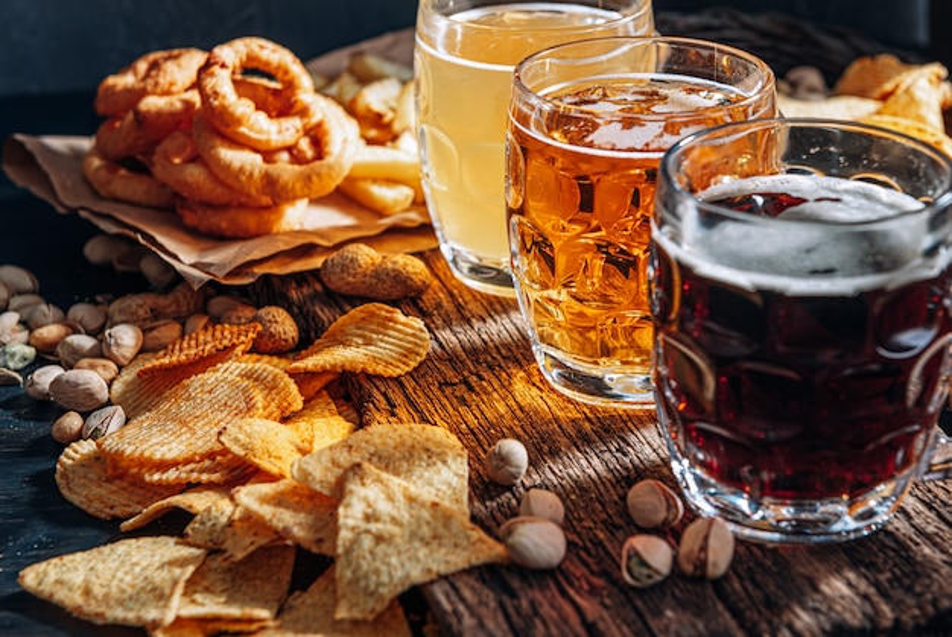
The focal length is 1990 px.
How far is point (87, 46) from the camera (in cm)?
112.5
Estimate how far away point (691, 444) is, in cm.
63.0
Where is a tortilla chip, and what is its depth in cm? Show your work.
Location: (394, 458)
Edge pixels: (297, 461), (467, 462)
Span in pixels = √((467 − 297)² + (462 − 461)²) = 170 px
Physical span ≈ 5.6 cm
Depth = focal length × physical span / span in pixels = 1990 × 5.6 / 170 = 65.6 cm
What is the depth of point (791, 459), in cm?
60.6
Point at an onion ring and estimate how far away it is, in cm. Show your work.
Location: (286, 174)
Edge pixels: (209, 164), (359, 146)
Span in pixels = √((359 − 209)² + (164 − 146)²) = 151 px
Physical span ≈ 6.4 cm
Depth = focal length × physical span / span in pixels = 1990 × 6.4 / 151 = 84.3 cm
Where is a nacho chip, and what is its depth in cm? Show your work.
Location: (117, 581)
Edge pixels: (23, 587), (199, 564)
Span in pixels = √((199 − 23)² + (587 − 564)²) = 177 px
Physical span ≈ 5.6 cm
Depth = focal length × physical span / span in pixels = 1990 × 5.6 / 177 = 63.0 cm
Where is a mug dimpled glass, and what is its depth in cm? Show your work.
Location: (607, 192)
Edge pixels: (558, 389), (644, 40)
Span in pixels = √((644 − 558)² + (389 − 40)²) = 359 px
Physical span ≈ 12.4 cm
Depth = focal length × physical span / span in pixels = 1990 × 12.4 / 359 = 68.7 cm
